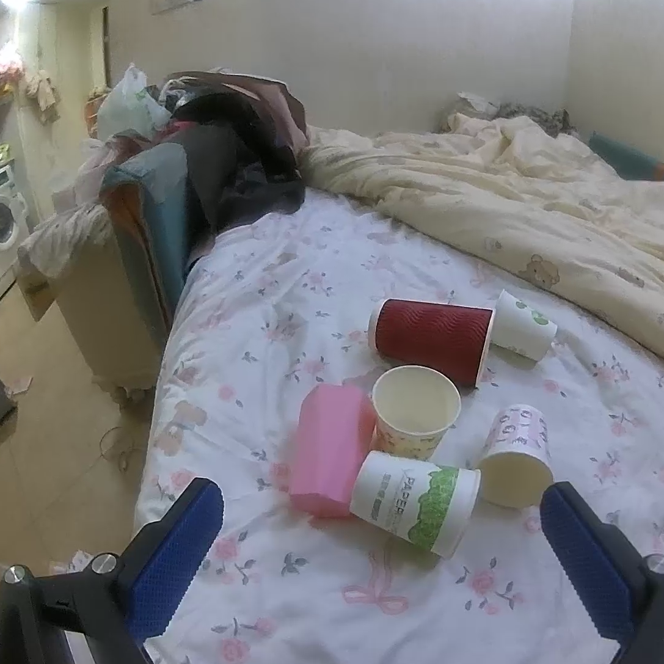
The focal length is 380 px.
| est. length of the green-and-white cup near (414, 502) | 8cm |
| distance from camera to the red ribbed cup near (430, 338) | 38cm |
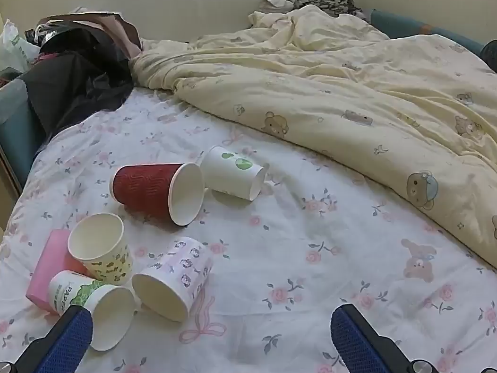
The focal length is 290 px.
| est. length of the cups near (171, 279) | 9cm |
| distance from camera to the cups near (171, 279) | 27cm |
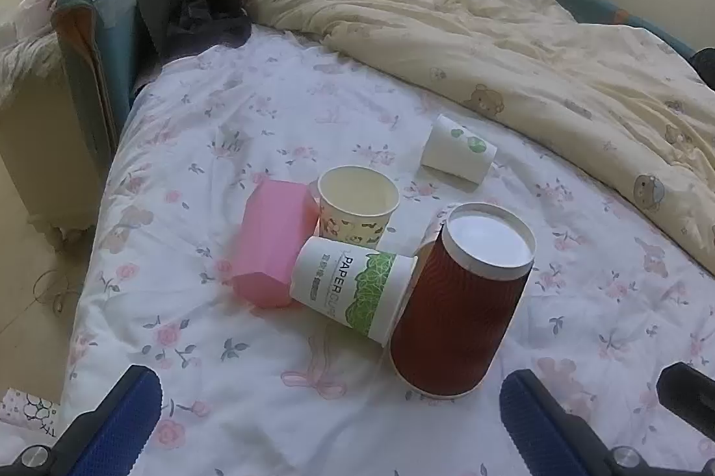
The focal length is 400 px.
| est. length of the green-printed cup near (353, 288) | 8cm |
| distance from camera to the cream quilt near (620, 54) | 68cm |
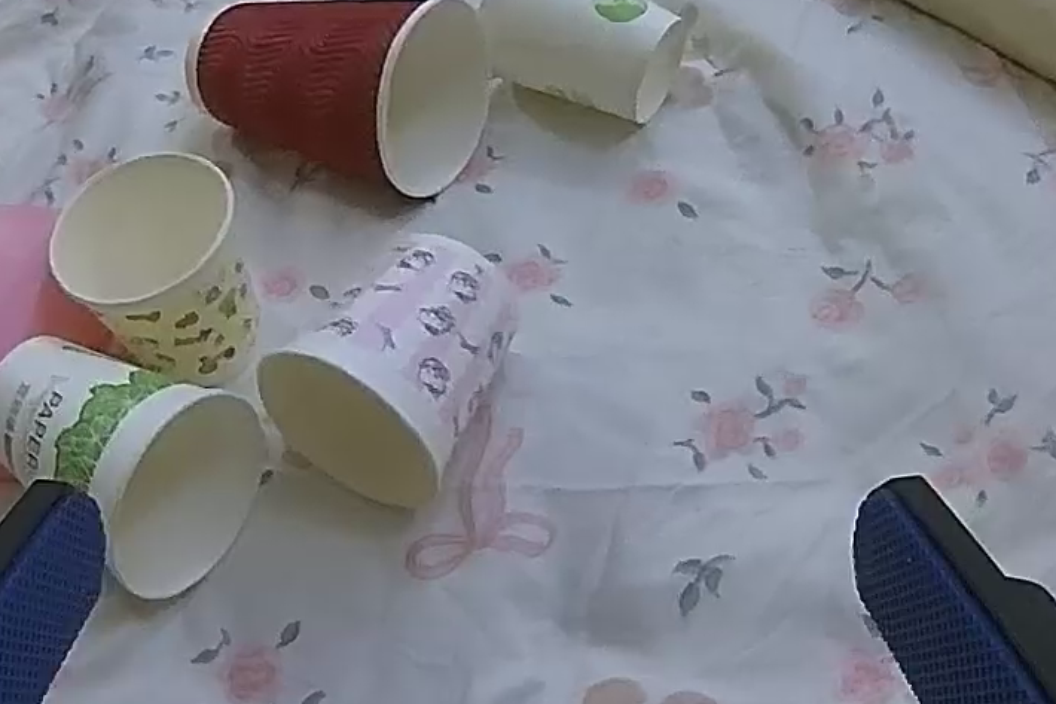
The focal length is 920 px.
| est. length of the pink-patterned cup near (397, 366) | 9cm |
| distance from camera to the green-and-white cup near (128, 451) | 25cm |
